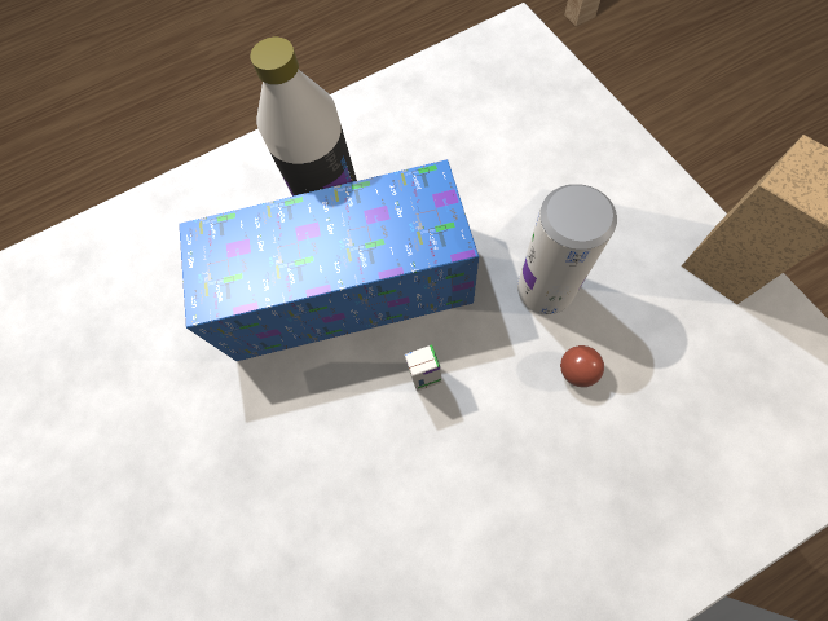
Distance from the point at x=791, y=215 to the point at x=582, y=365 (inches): 7.0 in
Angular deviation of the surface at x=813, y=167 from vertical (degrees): 90°
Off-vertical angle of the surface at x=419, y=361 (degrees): 90°
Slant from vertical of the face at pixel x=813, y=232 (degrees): 0°
